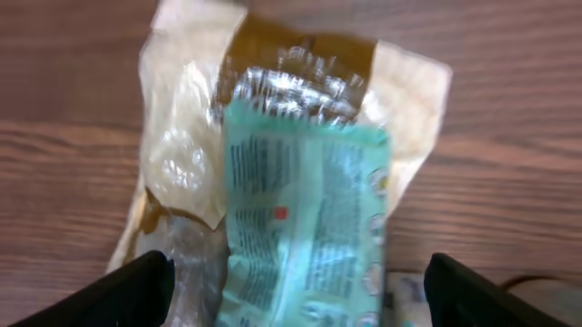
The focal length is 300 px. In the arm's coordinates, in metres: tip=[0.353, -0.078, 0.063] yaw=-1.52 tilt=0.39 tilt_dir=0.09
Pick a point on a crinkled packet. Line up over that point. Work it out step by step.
Crinkled packet: at (300, 209)
Going straight down, the gripper lands at: (291, 246)
Gap right in the image ≈ 0.004 m
Gap up in the image ≈ 0.014 m
Image right, in the arm's axes = (cos(yaw), sin(yaw)) = (cos(-1.52), sin(-1.52)) = (0.051, -0.999)
Image up, in the arm's axes = (-sin(yaw), cos(yaw)) = (0.999, 0.051)
Move = gap right * image right + gap up * image up = 0.004 * (0.051, -0.999) + 0.014 * (0.999, 0.051) = (0.014, -0.003) m
Goal = tip + move = (0.353, -0.078) + (0.014, -0.003) = (0.367, -0.081) m
Distance to move = sqrt(0.014^2 + (-0.003)^2) = 0.014 m
Lined up before the move (within 0.02 m)? 0.014 < 0.02, so yes
